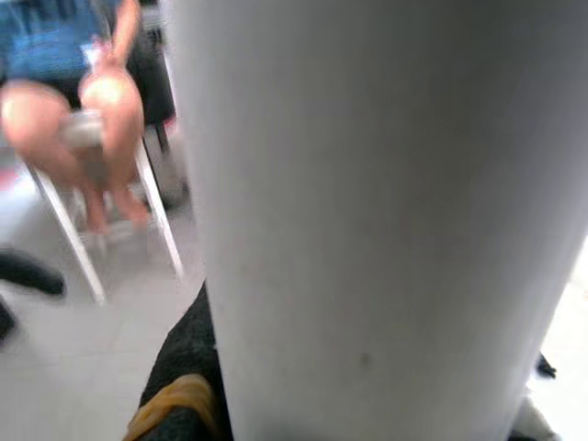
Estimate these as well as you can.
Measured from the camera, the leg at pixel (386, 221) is 45 millimetres away.
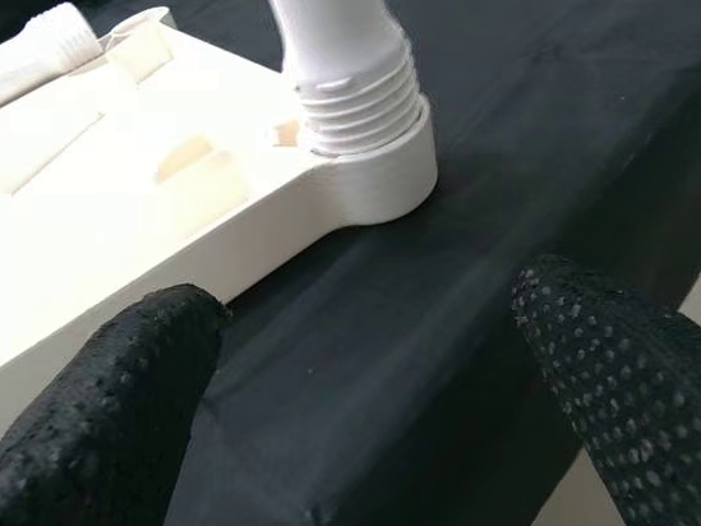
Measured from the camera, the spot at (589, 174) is 221 millimetres away.
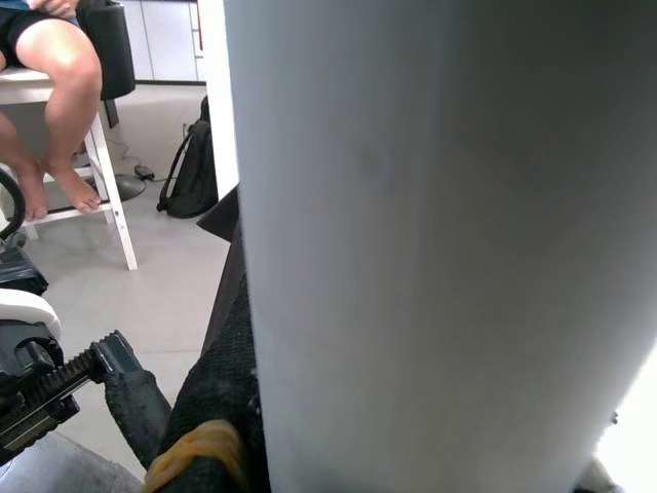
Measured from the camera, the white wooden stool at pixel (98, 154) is 1239 millimetres away.
